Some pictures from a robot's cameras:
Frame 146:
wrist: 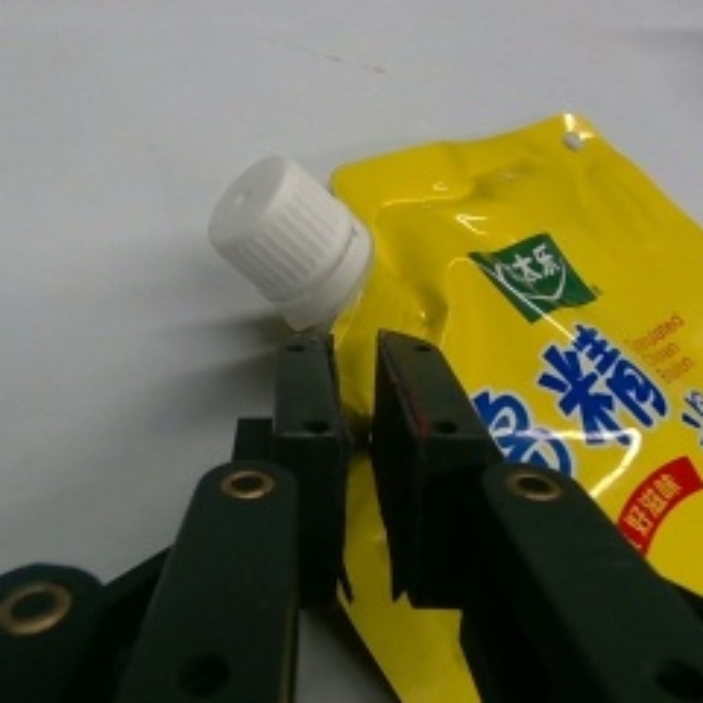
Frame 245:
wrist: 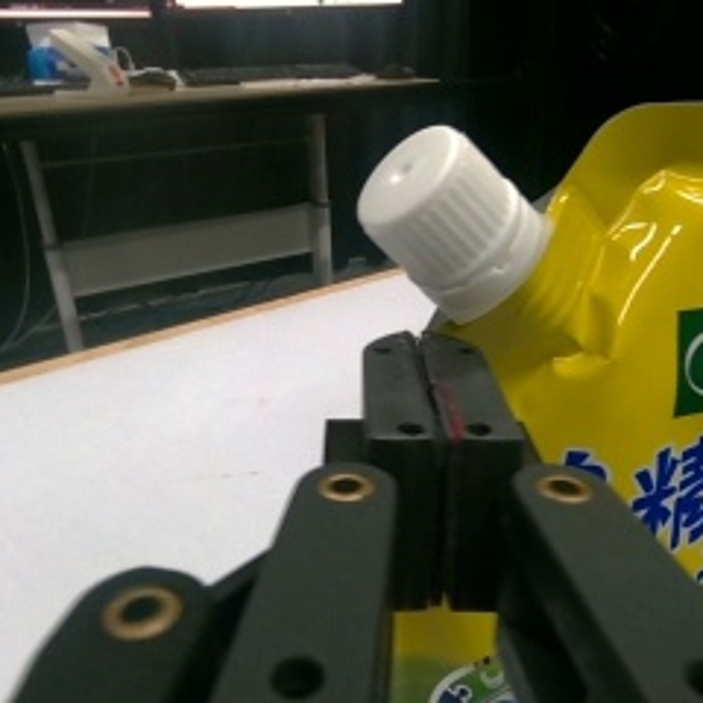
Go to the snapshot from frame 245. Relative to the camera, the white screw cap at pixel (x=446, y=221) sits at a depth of 0.10 meters.
